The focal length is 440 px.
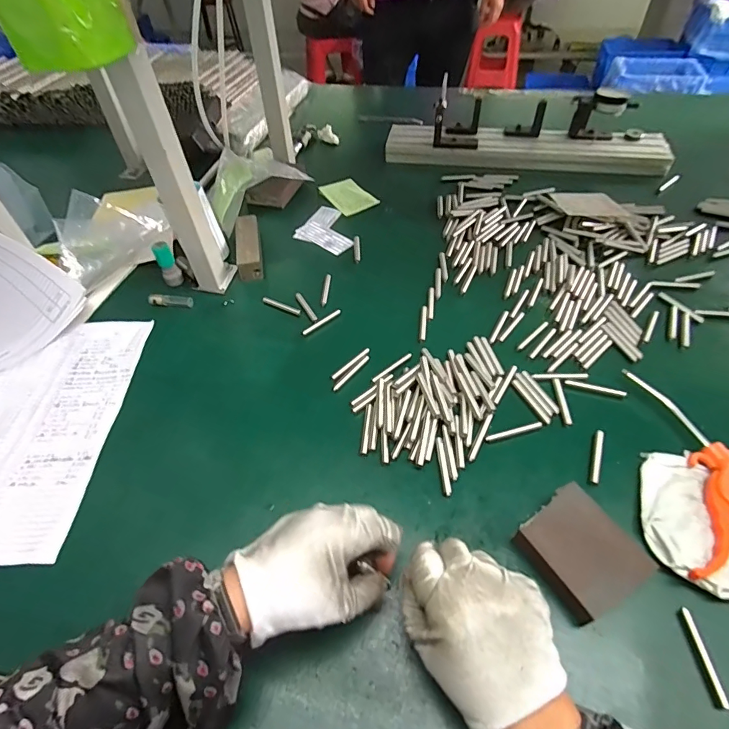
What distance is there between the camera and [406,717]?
292 millimetres

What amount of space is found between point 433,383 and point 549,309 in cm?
19.9

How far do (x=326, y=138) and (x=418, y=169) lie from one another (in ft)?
0.733

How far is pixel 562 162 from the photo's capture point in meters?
0.776

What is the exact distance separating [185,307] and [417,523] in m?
0.412

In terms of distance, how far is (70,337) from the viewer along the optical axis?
0.550m

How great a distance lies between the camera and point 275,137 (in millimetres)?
771

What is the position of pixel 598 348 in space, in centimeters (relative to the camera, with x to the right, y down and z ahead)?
(26.6, -1.8, 49.6)

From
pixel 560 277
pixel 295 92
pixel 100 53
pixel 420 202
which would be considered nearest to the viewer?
pixel 100 53

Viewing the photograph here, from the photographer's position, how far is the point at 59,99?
1.030 m

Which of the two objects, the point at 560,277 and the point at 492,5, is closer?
the point at 560,277

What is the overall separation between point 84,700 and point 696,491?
466 millimetres

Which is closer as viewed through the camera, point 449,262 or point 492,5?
point 449,262

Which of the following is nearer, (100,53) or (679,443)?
(100,53)

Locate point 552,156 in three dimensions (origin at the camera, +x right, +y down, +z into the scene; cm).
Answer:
(33.9, -37.4, 78.5)

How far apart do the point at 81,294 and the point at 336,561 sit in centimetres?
48.8

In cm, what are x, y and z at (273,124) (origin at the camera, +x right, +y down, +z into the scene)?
(-15.8, -41.7, 75.7)

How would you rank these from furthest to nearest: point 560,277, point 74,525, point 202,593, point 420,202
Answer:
point 420,202 > point 560,277 > point 74,525 > point 202,593

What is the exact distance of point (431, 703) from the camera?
296 millimetres

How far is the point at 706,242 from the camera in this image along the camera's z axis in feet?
2.038

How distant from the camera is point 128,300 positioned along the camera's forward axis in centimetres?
60.4

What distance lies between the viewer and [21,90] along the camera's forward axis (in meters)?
1.009

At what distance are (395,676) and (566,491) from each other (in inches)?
7.65
